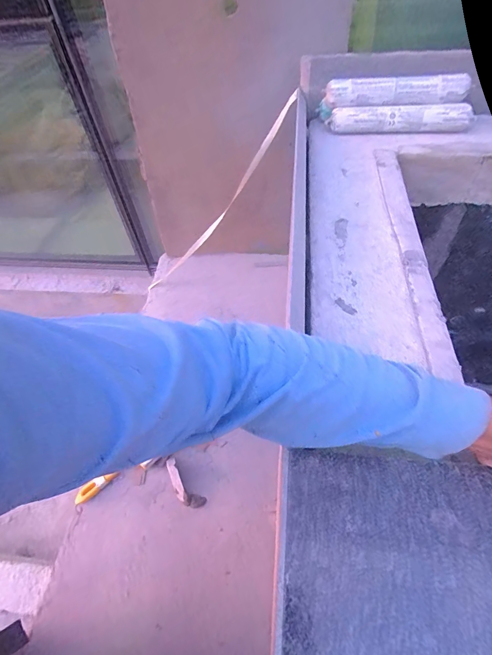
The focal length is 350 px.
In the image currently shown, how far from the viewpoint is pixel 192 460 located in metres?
0.738

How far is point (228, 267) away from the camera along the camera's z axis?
3.484ft

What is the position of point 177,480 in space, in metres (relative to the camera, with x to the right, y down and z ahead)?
(-0.135, 0.302, 0.688)

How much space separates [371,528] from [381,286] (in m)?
0.307

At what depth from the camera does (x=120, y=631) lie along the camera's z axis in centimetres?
59.3

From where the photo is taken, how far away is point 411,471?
0.284 m

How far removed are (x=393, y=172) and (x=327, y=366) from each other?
0.555 m

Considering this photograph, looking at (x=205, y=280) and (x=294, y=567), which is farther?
(x=205, y=280)

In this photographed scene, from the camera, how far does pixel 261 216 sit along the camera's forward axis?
98.6cm

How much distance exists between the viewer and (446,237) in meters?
0.832

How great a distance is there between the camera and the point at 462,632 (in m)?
0.223

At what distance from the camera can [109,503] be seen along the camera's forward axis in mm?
699

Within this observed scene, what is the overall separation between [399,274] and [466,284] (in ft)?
2.059

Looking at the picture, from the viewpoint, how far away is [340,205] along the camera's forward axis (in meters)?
0.590

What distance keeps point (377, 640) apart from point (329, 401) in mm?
152

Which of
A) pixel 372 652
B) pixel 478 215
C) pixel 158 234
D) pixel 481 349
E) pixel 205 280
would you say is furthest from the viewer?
pixel 158 234

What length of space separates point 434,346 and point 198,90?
3.318ft

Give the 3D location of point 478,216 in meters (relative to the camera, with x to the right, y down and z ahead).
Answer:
(0.520, -0.249, 0.778)

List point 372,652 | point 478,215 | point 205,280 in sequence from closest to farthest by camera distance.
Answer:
point 372,652, point 478,215, point 205,280

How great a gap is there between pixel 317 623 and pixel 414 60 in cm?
100.6

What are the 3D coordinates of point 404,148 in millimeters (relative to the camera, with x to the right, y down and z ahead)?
(315, -357, 694)

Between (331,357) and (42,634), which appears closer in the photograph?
(331,357)
